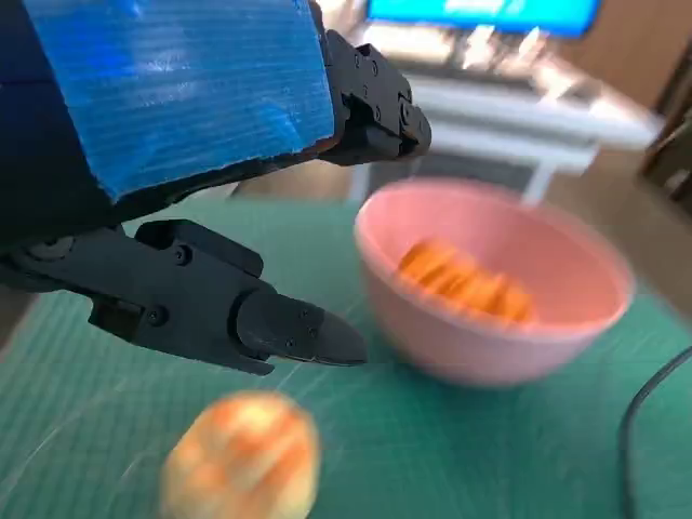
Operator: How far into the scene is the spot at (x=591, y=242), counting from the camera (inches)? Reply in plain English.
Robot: The distance between the lens and the spot at (x=591, y=242) is 13.4in.
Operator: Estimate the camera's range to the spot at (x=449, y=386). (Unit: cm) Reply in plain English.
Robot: In camera coordinates, the spot at (x=449, y=386) has a depth of 31.6cm.
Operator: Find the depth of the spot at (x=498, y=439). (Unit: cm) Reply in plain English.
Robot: The distance from the camera to the spot at (x=498, y=439) is 28.4cm.
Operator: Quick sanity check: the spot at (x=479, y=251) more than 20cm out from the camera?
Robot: Yes
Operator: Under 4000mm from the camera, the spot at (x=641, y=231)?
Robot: Yes
